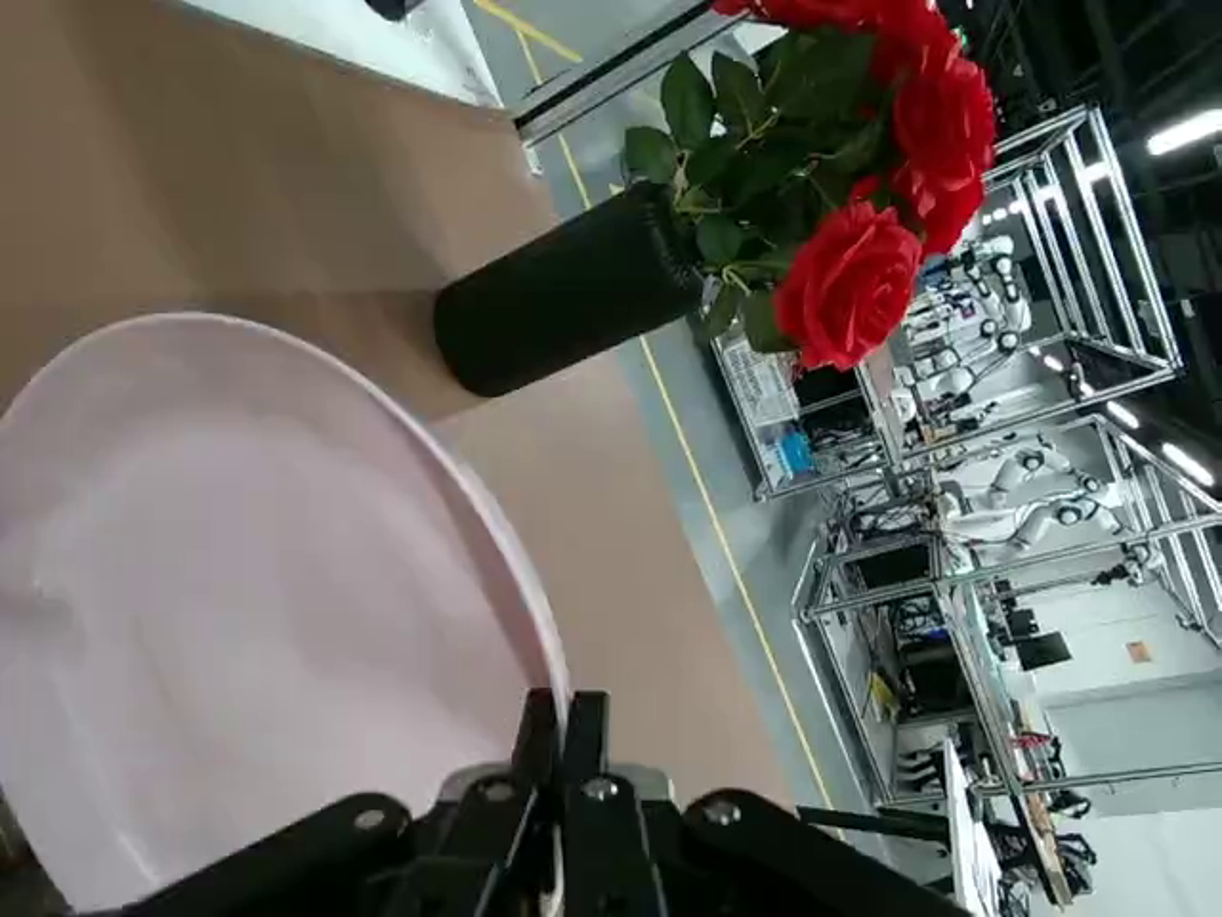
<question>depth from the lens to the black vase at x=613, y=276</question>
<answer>495mm</answer>
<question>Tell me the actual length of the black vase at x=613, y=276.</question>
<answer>198mm</answer>
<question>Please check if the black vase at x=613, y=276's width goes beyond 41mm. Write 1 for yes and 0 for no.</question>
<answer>1</answer>
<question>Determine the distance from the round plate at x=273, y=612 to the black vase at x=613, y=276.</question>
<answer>359mm</answer>
